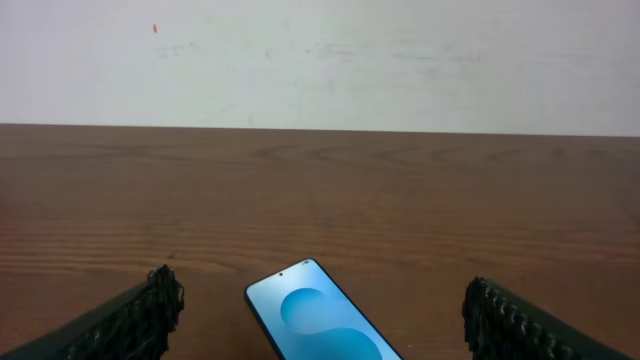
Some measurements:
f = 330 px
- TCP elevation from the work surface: 0.168 m.
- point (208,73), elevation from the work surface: 0.098 m.
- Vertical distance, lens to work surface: 0.247 m.
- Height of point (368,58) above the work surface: 0.132 m.
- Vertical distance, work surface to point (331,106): 0.046 m.
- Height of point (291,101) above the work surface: 0.054 m.
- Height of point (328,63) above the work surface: 0.121 m.
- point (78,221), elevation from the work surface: 0.000 m.
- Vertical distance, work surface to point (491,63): 0.133 m.
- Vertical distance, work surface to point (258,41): 0.153 m.
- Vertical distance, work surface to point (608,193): 0.000 m.
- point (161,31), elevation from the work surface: 0.162 m.
